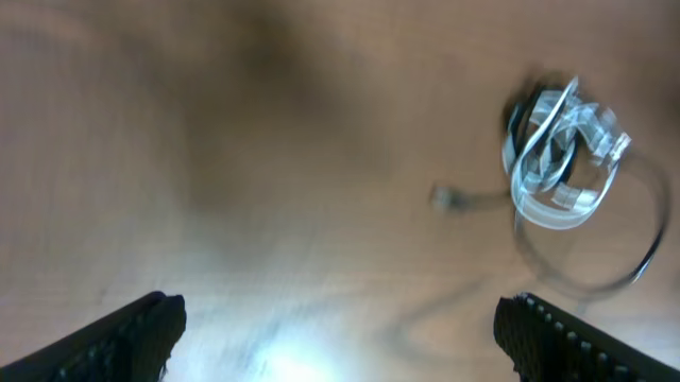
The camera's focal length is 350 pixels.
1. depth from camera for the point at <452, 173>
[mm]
Roughly 298 mm from the viewpoint.
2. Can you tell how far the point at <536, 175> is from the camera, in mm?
Roughly 322 mm from the viewpoint.
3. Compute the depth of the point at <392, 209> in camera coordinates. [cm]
About 28.0 cm from the camera.
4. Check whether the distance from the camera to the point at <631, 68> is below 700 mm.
Yes
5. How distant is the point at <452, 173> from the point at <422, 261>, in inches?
Approximately 3.1 in.
